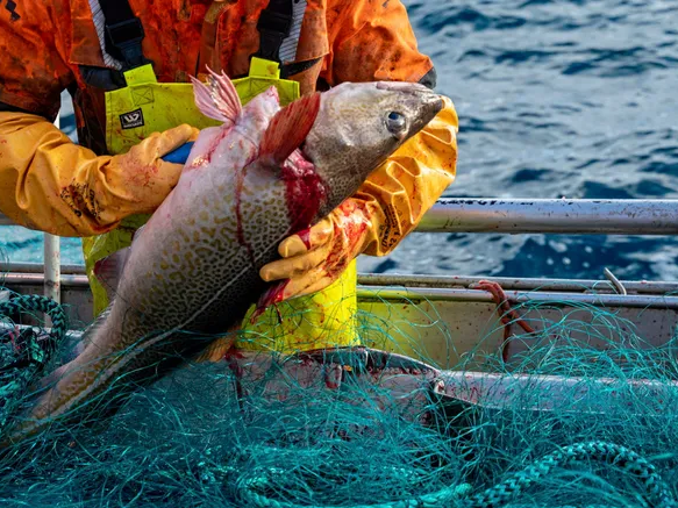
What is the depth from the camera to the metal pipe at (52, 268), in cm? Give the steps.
Edge pixels: (52, 234), (52, 298)
True size parallel to the image plane: about 25.1 cm
Apparent size = 298 - 234 = 64 px
Focal length: about 1060 px
Distance from the camera = focal length * true size / apparent size = 1060 * 25.1 / 64 = 415.7 cm
